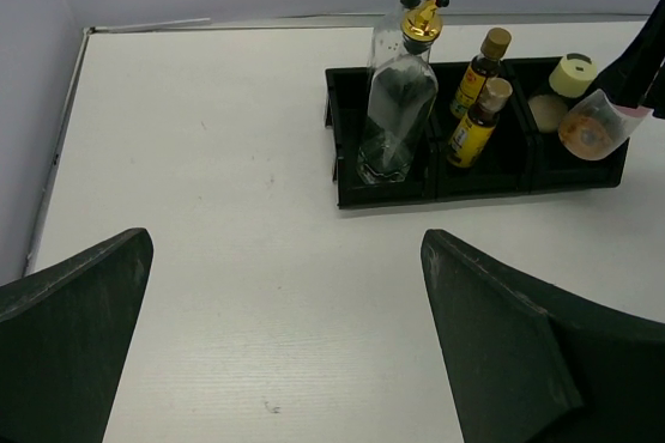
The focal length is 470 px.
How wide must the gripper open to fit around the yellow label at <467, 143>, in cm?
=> 4 cm
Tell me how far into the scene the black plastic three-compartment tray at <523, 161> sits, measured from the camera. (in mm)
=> About 576 mm.
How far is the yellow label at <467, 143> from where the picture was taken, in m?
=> It's 0.57 m away.
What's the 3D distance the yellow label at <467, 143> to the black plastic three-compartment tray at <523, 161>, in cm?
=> The distance is about 7 cm.
